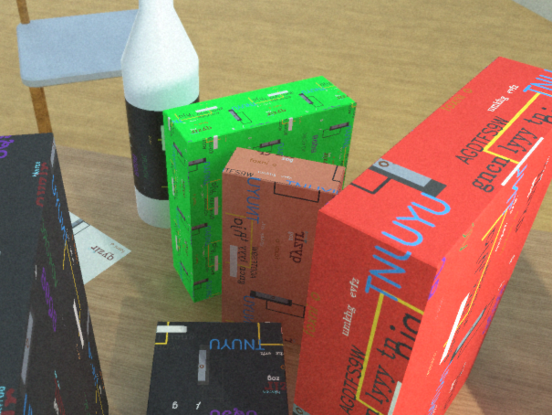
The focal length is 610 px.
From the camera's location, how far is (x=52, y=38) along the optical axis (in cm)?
178.2

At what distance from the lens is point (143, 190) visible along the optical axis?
2.157ft

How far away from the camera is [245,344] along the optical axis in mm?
501

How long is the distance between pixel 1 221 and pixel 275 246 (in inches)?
10.23

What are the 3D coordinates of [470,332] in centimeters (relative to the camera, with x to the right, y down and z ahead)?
(12.9, 8.3, 41.9)

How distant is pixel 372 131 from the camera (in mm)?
2342

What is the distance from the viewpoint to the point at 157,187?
0.647 metres

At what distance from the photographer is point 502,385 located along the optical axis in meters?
0.546

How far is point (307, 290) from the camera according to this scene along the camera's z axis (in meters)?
0.519

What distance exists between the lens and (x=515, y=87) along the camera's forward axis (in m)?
0.365

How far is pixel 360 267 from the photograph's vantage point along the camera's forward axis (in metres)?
0.268

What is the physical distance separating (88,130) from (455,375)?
2018mm

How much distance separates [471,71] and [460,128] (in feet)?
8.603

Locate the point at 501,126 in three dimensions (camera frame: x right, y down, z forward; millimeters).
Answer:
(117, -42, 329)

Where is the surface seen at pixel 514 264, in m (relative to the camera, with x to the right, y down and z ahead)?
(0.171, 0.041, 0.457)

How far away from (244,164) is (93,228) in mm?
273
